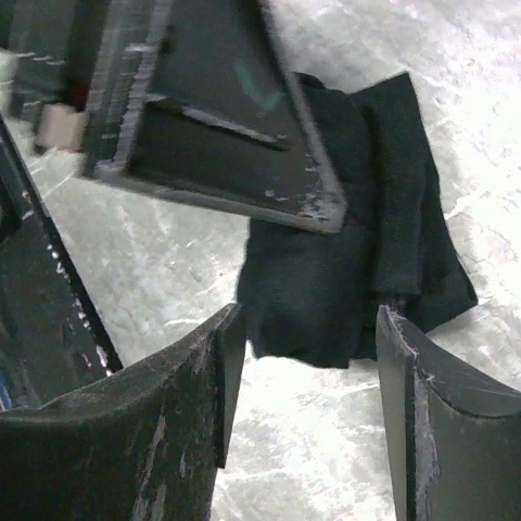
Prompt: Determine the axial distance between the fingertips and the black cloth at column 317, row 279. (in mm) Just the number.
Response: 16

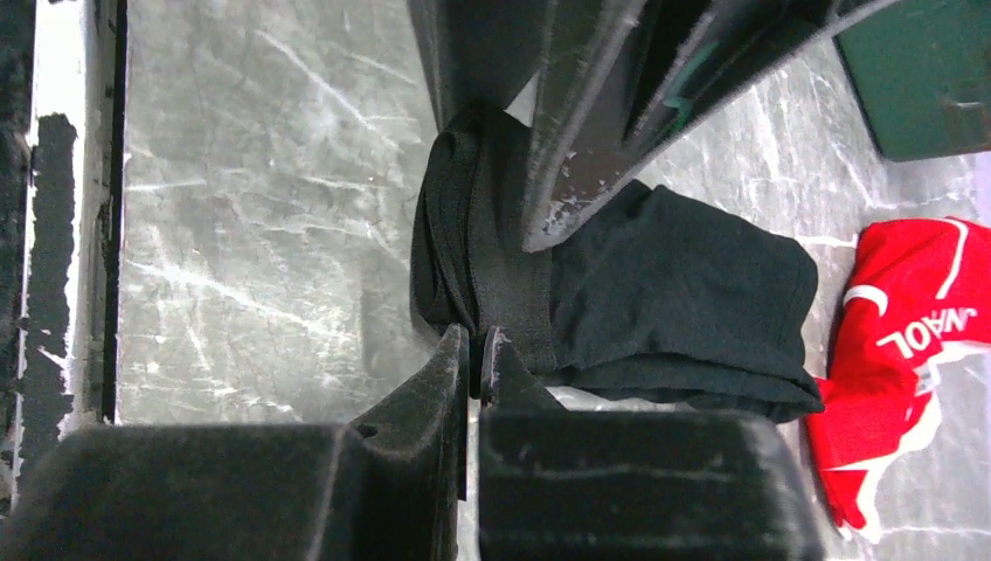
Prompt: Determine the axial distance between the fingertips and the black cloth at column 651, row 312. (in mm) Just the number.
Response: 41

